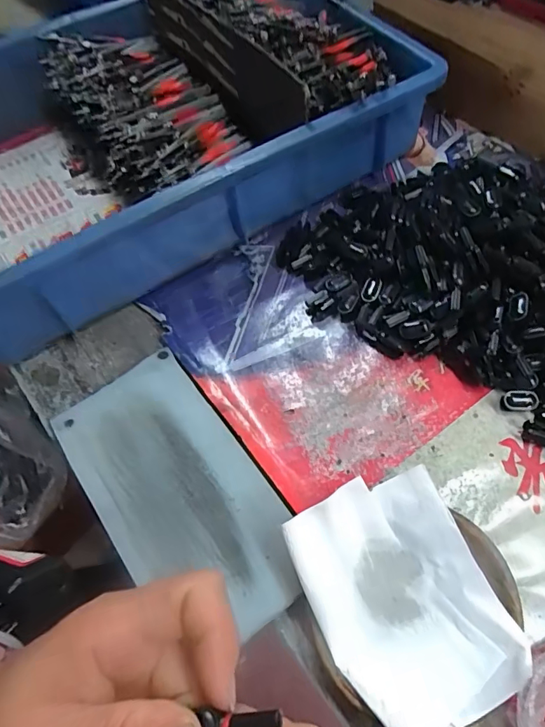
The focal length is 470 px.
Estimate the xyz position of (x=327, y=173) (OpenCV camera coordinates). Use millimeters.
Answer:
(53, -156, 408)

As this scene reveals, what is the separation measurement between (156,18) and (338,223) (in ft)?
0.922

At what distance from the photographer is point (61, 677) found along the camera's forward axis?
0.546ft

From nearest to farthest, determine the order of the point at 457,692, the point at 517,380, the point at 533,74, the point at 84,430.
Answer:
the point at 457,692, the point at 517,380, the point at 84,430, the point at 533,74

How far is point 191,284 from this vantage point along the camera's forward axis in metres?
0.411

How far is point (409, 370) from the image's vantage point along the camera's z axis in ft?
1.093

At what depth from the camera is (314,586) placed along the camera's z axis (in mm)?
246

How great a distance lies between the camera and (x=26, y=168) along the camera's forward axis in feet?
1.716

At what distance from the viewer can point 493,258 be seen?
323mm

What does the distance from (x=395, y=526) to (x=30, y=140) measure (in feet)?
1.699

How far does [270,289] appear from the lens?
393 millimetres

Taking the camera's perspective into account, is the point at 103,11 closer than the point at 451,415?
No

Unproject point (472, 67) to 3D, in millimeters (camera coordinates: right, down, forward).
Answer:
(189, -270, 432)

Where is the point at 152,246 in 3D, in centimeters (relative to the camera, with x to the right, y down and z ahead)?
(-8.0, -8.1, 36.6)

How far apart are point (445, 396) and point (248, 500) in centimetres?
15.3

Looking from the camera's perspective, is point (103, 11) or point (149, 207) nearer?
point (149, 207)

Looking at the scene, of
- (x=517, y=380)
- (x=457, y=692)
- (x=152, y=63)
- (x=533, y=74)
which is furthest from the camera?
(x=152, y=63)

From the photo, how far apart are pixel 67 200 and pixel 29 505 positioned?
11.49 inches

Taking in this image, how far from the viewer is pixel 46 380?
1.232 ft

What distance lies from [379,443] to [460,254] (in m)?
0.151

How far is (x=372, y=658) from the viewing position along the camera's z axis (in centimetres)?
22.7

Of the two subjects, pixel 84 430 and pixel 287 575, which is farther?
pixel 84 430

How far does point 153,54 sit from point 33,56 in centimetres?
10.6
